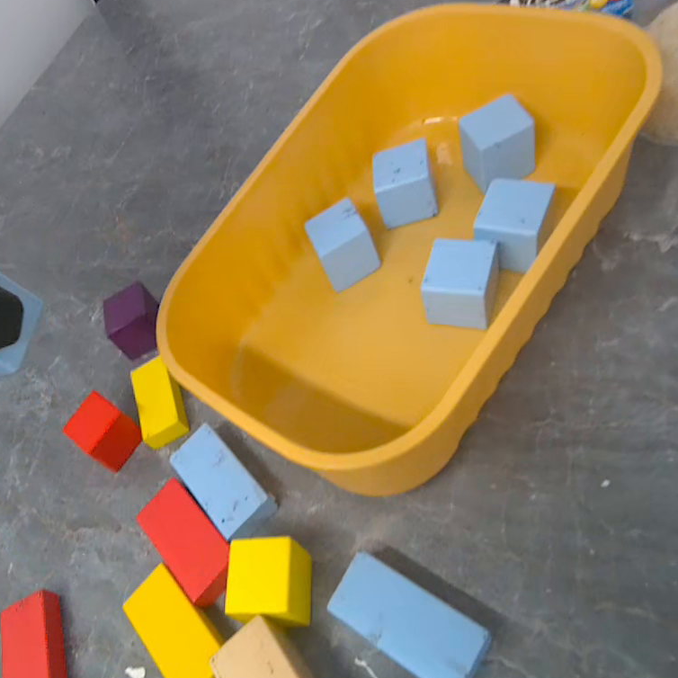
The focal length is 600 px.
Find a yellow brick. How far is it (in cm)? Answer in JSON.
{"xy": [177, 634], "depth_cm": 28.1}
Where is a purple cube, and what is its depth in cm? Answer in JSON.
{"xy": [129, 308], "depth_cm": 37.8}
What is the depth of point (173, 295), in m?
0.31
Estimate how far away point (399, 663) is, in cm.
24.0
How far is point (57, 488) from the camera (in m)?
0.37
